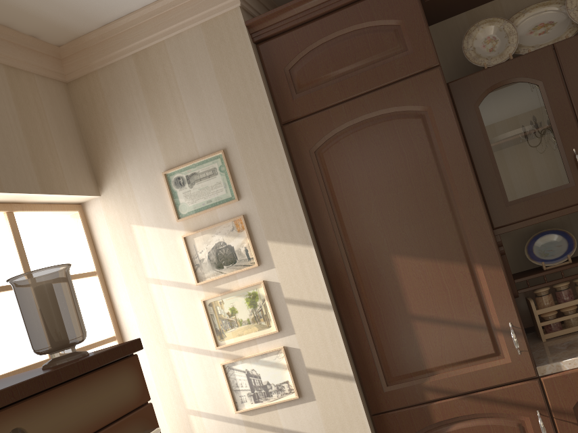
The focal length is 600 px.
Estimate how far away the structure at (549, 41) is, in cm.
238.2
